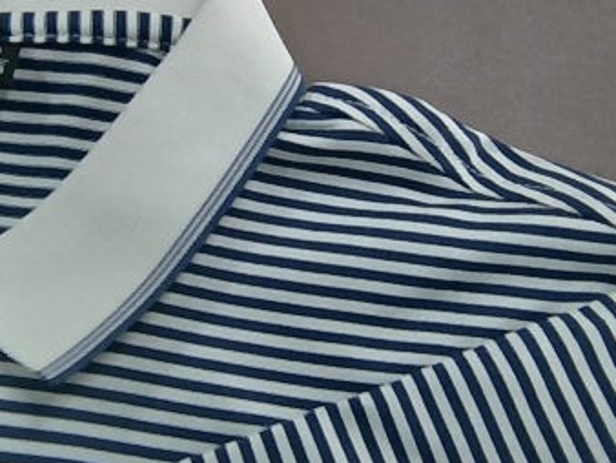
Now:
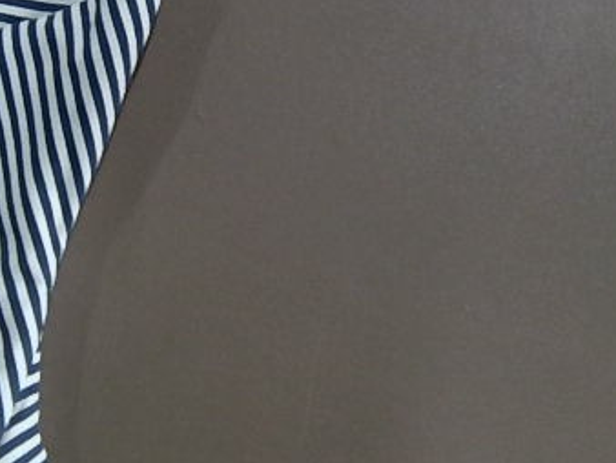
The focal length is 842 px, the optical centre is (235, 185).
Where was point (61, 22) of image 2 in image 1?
[608, 316]
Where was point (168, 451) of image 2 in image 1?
out of view
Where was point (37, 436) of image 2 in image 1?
out of view
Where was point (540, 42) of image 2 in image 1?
out of view
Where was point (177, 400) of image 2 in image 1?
out of view
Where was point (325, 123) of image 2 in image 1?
out of view
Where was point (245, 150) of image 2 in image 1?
out of view
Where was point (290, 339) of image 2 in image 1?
out of view
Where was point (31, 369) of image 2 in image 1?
out of view
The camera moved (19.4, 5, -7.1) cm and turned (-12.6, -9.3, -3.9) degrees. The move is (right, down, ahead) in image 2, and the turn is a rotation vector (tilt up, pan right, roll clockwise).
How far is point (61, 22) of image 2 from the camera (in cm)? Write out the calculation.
Match in image 1: (608, 316)
Lens distortion: small
With the camera's turn undone = (608, 316) rotated by (12.6, 9.3, 3.9) degrees = (775, 165)
Shift in x = 775 - 61 = 714 px
Pixels from centre = 775 - 235 = 540 px
Depth = (focal length · move right - pixels from centre · move ahead) / shift = (842 · 19.4 - 540 · (-7.1)) / 714 = (16334.8 - (-3834)) / 714 = 20168.8 / 714 = 28.2 cm
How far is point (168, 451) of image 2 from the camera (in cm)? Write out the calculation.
Match in image 1: out of view, so can't triangulate
Depth by eye ≈ 27.1 cm
